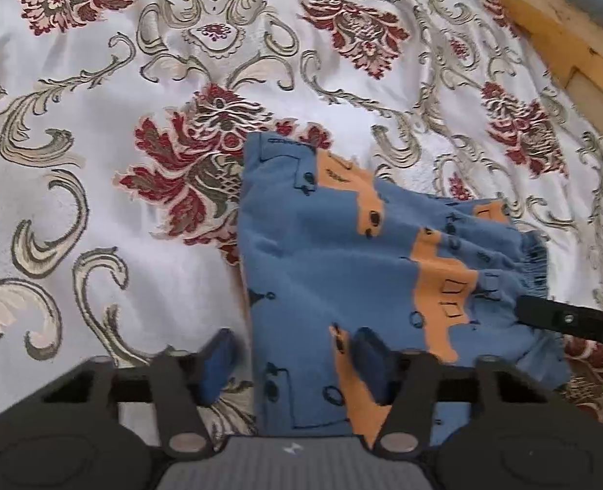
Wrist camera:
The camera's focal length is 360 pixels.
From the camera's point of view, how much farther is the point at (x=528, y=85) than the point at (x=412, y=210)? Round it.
22 cm.
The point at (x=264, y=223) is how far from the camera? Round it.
18 cm.
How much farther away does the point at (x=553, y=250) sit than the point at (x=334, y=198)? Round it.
9 cm.
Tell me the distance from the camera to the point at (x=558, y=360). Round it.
20 cm.
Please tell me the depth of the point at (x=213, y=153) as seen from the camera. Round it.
25 cm.
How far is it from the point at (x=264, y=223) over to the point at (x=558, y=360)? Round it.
23 cm.
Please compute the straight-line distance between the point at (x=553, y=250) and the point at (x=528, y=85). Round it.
31 cm.
